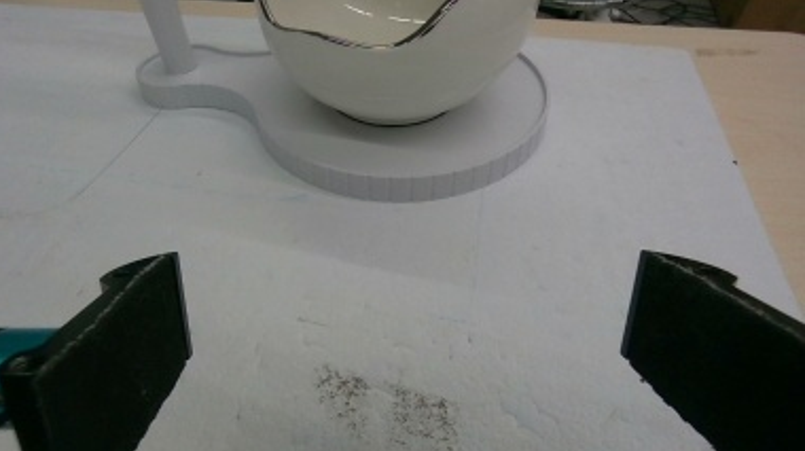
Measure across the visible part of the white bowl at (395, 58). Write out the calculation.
Physical size ≈ 10.6 cm
Edge pixels: (280, 61), (509, 61)
Apparent size = 509 - 280 = 229 px
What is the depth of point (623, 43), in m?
0.34
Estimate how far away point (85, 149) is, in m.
0.27
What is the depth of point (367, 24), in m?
0.27
